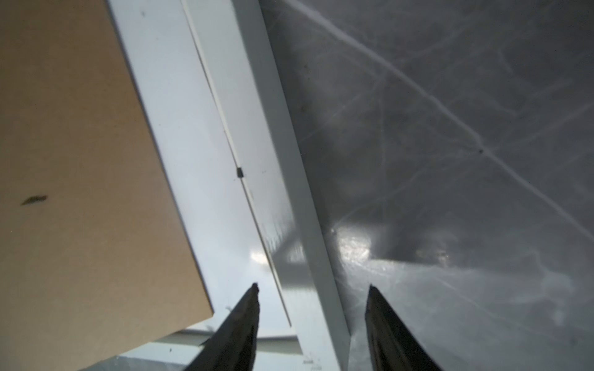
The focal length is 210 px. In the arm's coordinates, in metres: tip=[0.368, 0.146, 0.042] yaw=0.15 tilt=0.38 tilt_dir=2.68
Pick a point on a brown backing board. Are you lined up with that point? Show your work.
Brown backing board: at (102, 287)
Where the gripper would land: (311, 289)
Offset right in the picture ≈ -0.121 m
Offset up in the picture ≈ -0.014 m
Picture right, in the arm's axes = (cos(yaw), sin(yaw)) = (cos(0.15), sin(0.15)) = (0.989, 0.149)
Picture up, in the arm's axes = (-sin(yaw), cos(yaw)) = (-0.149, 0.989)
Move = offset right × picture right + offset up × picture up = -0.121 × (0.989, 0.149) + (-0.014) × (-0.149, 0.989) = (-0.118, -0.032) m
Goal = tip + move = (0.368, 0.146) + (-0.118, -0.032) = (0.250, 0.114) m
Length of the move = √((-0.118)² + (-0.032)²) = 0.122 m
Lined up (within 0.02 m)? 0.122 ≥ 0.02, so no
